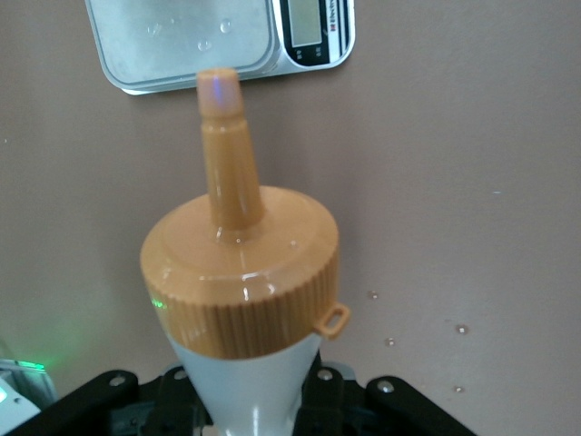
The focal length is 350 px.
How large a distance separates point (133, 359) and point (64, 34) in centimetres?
36.7

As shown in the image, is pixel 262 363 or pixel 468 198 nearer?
pixel 262 363

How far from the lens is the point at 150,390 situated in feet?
0.365

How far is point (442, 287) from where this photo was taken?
1.033ft

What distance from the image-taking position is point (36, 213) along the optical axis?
1.305 ft

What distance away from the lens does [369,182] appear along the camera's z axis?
0.299m

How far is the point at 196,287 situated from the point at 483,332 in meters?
0.329

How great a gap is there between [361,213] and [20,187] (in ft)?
1.236

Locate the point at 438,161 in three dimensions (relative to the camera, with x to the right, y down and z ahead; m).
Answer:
(0.117, -0.047, 0.281)

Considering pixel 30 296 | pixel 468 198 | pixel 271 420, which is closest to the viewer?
pixel 271 420

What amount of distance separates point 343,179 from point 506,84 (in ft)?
0.452

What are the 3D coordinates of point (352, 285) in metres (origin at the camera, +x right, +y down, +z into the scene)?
(0.057, 0.063, 0.335)

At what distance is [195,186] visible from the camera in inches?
13.37

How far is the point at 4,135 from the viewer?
0.372 meters

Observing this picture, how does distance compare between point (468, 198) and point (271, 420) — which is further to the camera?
point (468, 198)

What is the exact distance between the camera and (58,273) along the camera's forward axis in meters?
0.422

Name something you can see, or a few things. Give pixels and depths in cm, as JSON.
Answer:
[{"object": "sauce bottle", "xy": [241, 273], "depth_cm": 7.2}, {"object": "scale", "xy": [182, 41], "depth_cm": 26.0}]

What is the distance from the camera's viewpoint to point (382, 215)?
1.005 ft
